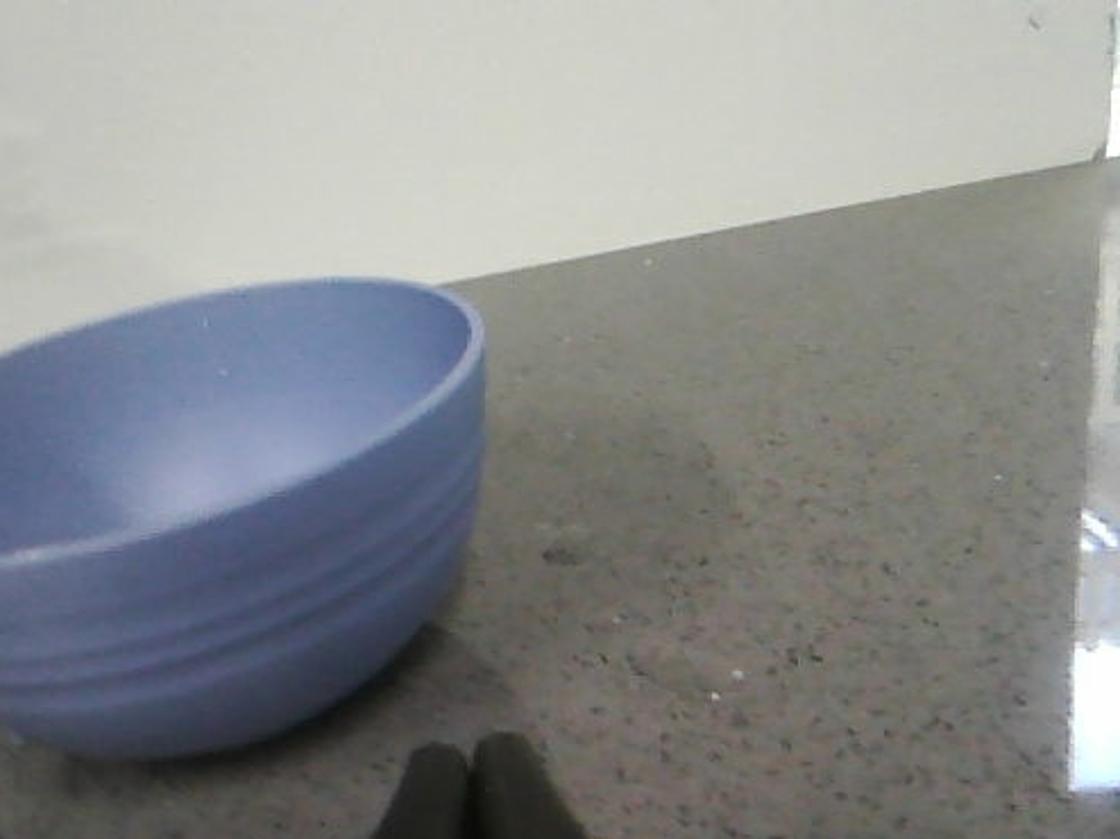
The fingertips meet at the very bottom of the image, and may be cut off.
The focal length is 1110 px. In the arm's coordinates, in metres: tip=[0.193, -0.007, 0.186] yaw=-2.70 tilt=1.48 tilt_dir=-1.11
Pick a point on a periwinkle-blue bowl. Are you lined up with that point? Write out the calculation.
Periwinkle-blue bowl: pixel (162, 527)
Going straight down, the gripper lands: below the image
Gap right in the image ≈ -0.050 m
Gap up in the image ≈ 0.071 m
Image right, in the arm's axes = (cos(yaw), sin(yaw)) = (cos(-2.70), sin(-2.70)) = (-0.904, -0.427)
Image up, in the arm's axes = (-sin(yaw), cos(yaw)) = (0.427, -0.904)
Move = gap right · image right + gap up · image up = -0.050 · (-0.904, -0.427) + 0.071 · (0.427, -0.904) = (0.076, -0.043) m
New position = tip + move = (0.193, -0.007) + (0.076, -0.043) = (0.269, -0.050) m
Length of the move = √(0.076² + (-0.043)²) = 0.087 m
Lined up (within 0.02 m)? 0.087 ≥ 0.02, so no
